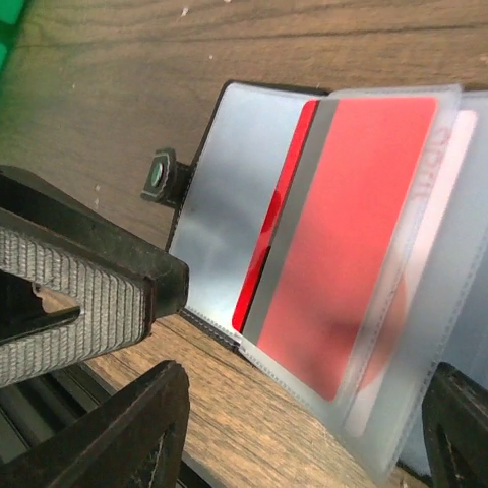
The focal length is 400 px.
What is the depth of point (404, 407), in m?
0.095
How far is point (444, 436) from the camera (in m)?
0.084
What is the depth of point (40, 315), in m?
0.141
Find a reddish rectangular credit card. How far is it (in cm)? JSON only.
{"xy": [365, 142], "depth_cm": 11.4}
